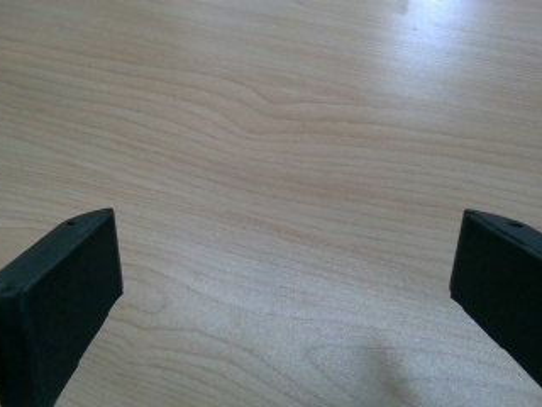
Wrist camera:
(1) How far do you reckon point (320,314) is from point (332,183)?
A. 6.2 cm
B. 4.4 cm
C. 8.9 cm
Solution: A
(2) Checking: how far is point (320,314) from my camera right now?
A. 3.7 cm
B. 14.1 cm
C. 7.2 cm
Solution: B
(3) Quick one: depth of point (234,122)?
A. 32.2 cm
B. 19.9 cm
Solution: B
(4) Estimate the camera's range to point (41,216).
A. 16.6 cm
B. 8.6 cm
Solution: A
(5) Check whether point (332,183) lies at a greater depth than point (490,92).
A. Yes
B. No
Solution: B
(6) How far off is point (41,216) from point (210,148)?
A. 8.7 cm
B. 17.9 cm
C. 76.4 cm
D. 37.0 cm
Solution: A
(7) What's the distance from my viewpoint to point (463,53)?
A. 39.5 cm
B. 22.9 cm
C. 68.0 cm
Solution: B
